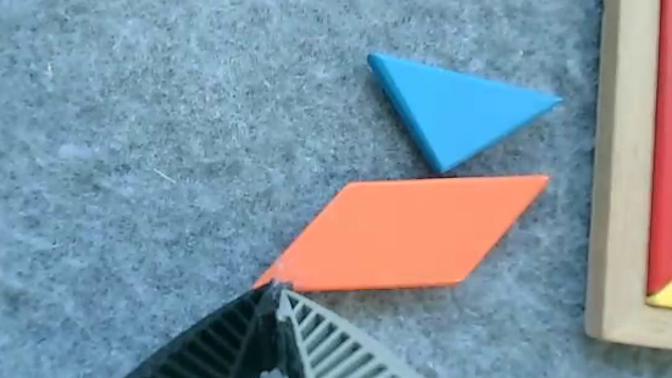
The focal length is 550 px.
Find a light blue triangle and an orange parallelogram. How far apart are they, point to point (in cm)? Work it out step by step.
Light blue triangle: at (457, 107), depth ~ 13.0 cm
Orange parallelogram: at (409, 233), depth ~ 12.7 cm
Difference in the image plane ~ 3.2 cm
Depth difference = 13.0 - 12.7 = 0.3 cm
Distance = sqrt(difference in the image plane**2 + depth difference**2) = sqrt(3.2**2 + 0.3**2) = 3.2 cm
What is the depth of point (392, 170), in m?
0.138
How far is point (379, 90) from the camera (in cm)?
14.0
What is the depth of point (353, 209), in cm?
12.8
